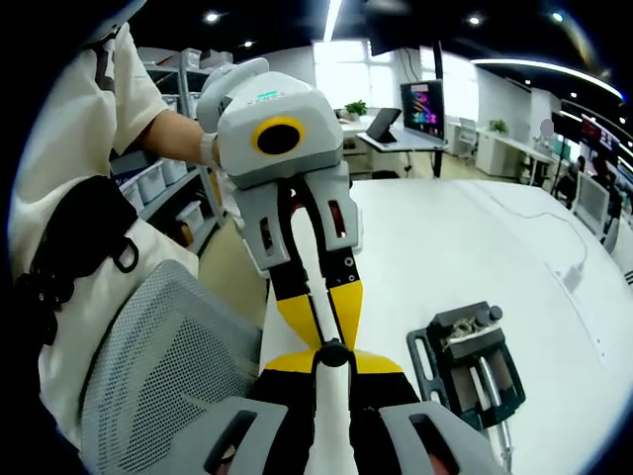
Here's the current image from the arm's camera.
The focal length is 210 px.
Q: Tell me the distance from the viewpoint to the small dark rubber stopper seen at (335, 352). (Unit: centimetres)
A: 11.2 cm
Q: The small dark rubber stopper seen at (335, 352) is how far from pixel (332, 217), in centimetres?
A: 8.4 cm
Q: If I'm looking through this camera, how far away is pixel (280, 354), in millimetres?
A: 234 mm
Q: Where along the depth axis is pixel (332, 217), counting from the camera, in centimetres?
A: 13.5 cm
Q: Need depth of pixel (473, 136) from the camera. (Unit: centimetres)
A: 285.9 cm
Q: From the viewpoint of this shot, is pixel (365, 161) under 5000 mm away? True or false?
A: True
